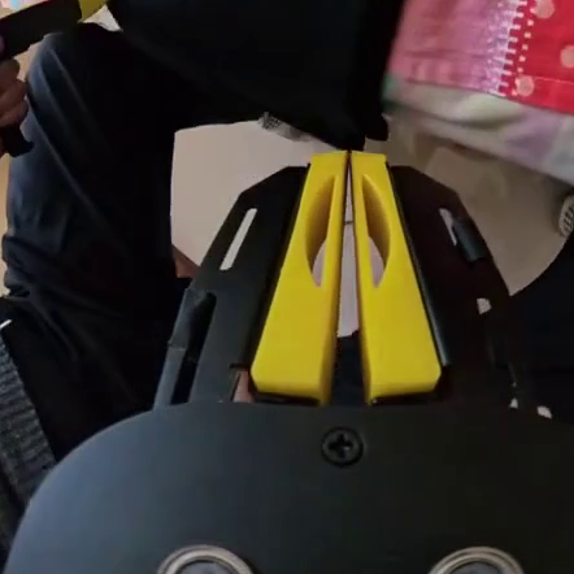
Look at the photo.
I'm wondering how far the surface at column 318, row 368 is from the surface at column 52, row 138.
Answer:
about 35.6 centimeters
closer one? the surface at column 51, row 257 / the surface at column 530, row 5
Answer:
the surface at column 530, row 5
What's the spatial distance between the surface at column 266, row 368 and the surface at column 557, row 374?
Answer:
about 14.7 centimeters
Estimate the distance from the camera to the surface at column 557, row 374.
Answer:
about 14.1 centimeters
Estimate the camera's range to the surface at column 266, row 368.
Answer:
about 7.0 centimeters
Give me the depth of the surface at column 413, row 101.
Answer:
about 13.0 centimeters
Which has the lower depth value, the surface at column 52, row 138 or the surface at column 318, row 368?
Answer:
the surface at column 318, row 368
